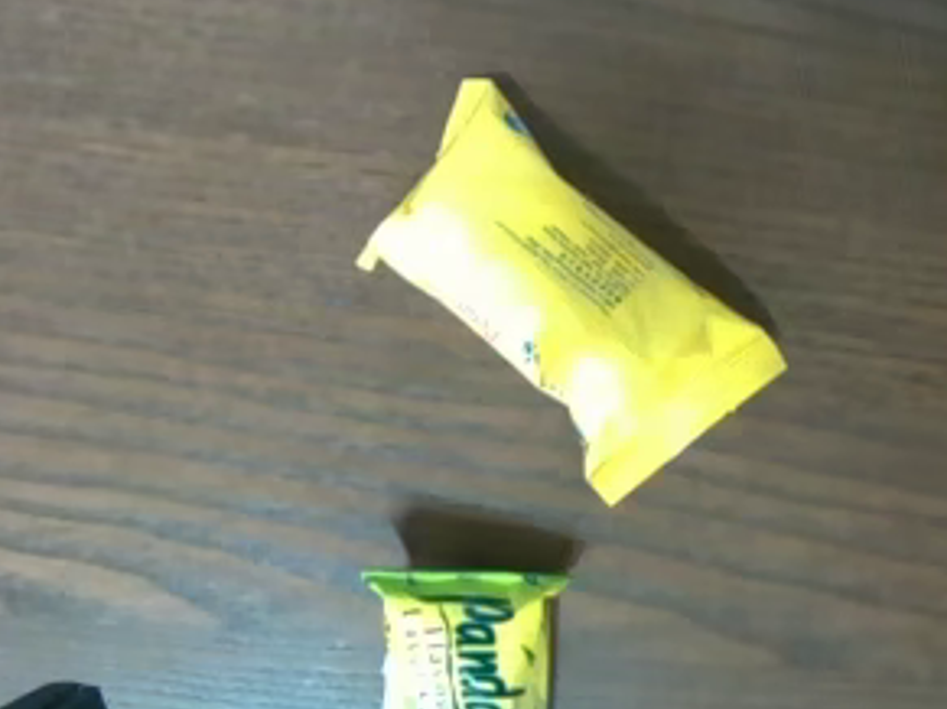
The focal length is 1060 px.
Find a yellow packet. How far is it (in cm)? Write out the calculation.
Pixel: (619, 336)
Opposite edges: (430, 173), (700, 432)
Size in pixels = sqrt((700 - 430)^2 + (432 - 173)^2) = 374 px
Physical size ≈ 10.2 cm
Depth = focal length * physical size / size in pixels = 1060 * 10.2 / 374 = 28.9 cm
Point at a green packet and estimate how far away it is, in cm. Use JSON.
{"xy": [466, 619], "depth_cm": 27.7}
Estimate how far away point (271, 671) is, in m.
0.298
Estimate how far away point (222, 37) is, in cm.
31.8
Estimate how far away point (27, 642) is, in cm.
29.4
